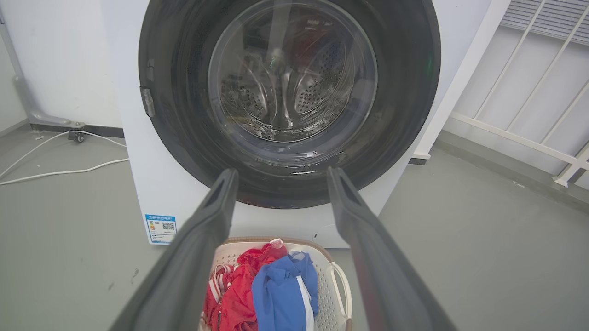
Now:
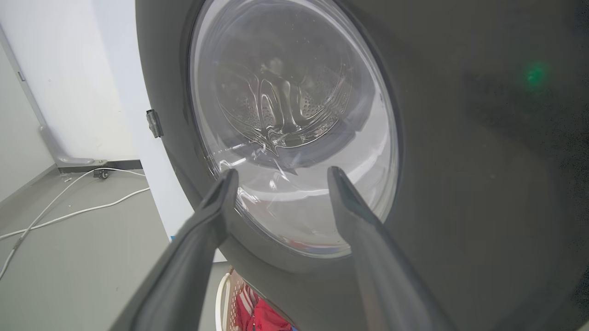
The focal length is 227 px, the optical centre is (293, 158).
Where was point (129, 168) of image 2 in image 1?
[109, 136]
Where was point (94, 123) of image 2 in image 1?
[75, 82]
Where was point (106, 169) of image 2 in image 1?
[83, 133]
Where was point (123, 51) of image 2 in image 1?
[123, 18]
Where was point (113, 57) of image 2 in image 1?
[111, 22]
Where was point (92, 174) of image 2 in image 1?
[67, 135]
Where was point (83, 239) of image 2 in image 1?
[51, 204]
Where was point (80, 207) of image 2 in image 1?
[50, 169]
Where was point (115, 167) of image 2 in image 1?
[93, 132]
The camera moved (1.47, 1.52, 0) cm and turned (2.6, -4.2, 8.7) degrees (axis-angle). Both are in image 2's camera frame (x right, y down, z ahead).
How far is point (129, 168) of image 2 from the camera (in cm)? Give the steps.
Match in image 1: (109, 136)
Lens distortion: small
With the camera's turn undone = (109, 136) rotated by (-2.6, 4.2, -8.7) degrees = (135, 173)
Parallax in x = 135 − 129 = 6 px, too small to triangulate
Depth by eye ≈ 108.2 cm
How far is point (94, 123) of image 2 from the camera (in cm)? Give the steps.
Match in image 1: (75, 82)
Lens distortion: too large to triangulate
Depth by eye ≈ 95.1 cm
